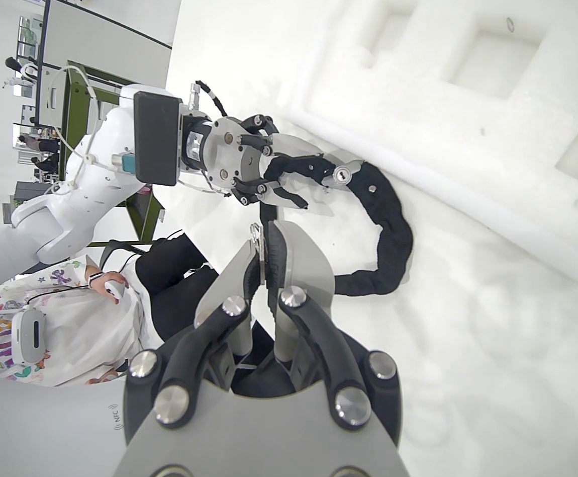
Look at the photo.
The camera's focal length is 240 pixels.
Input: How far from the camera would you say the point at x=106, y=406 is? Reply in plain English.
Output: The depth at the point at x=106, y=406 is 306 mm.
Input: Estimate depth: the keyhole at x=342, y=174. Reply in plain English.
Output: From the lens, the keyhole at x=342, y=174 is about 237 mm away.
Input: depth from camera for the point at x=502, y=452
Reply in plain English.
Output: The point at x=502, y=452 lies at roughly 196 mm from the camera.
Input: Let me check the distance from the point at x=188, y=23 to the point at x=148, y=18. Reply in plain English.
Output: The distance of the point at x=188, y=23 from the point at x=148, y=18 is about 3063 mm.
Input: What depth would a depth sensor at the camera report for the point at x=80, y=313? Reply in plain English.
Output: The point at x=80, y=313 appears at a camera distance of 695 mm.
